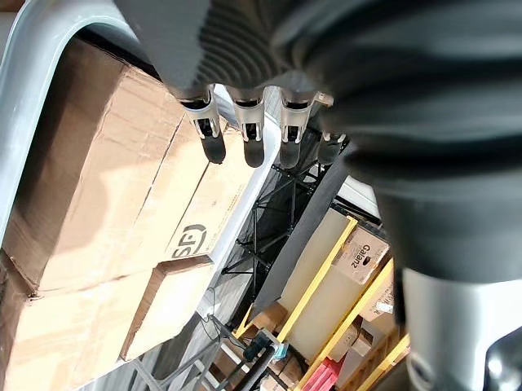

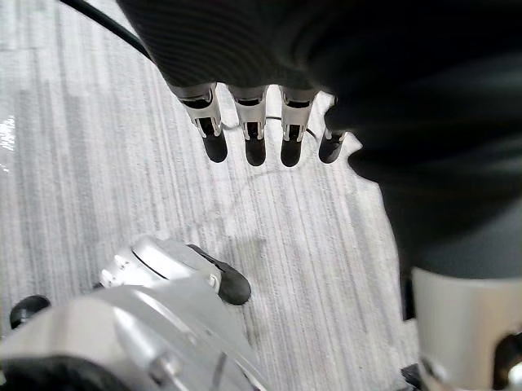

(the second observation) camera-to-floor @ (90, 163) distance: 0.514 m
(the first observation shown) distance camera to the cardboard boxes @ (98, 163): 0.237 m
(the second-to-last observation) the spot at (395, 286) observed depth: 0.072 m
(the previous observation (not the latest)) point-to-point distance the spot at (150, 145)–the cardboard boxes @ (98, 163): 0.053 m
